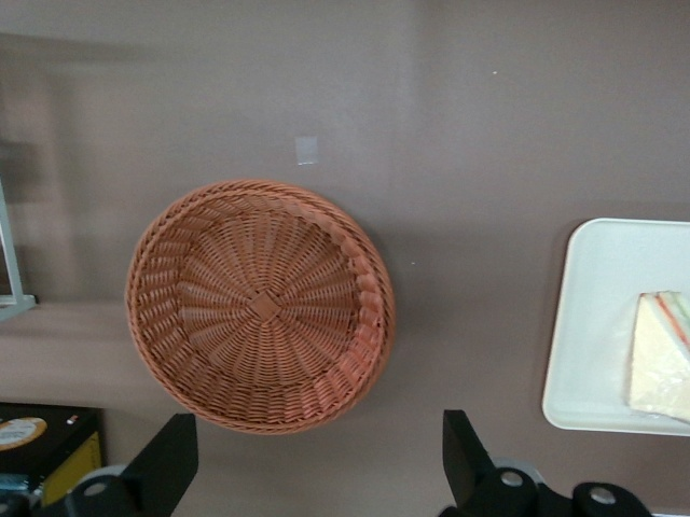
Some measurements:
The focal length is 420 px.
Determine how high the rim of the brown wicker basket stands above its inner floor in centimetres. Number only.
4.6
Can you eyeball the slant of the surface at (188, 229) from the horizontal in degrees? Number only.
60
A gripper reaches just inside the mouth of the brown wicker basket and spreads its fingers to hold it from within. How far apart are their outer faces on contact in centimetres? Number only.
27.4
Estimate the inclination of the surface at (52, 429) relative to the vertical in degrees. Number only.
1
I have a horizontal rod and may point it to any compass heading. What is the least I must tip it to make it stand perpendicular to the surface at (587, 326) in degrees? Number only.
89
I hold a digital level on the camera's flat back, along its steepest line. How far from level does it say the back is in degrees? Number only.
13
